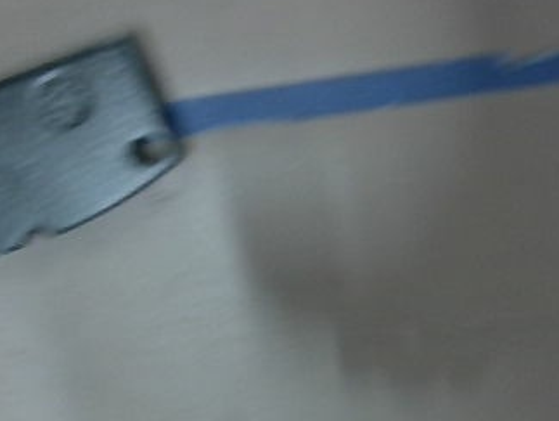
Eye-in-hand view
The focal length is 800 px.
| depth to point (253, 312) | 220 millimetres |
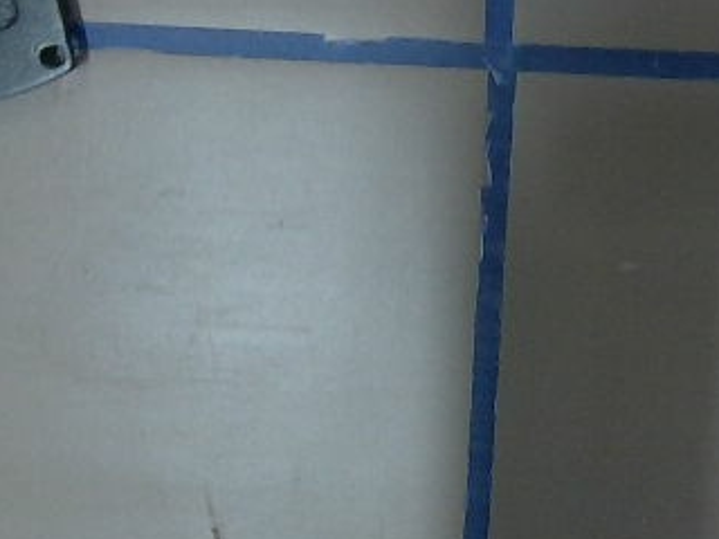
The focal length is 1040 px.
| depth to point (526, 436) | 403 millimetres |
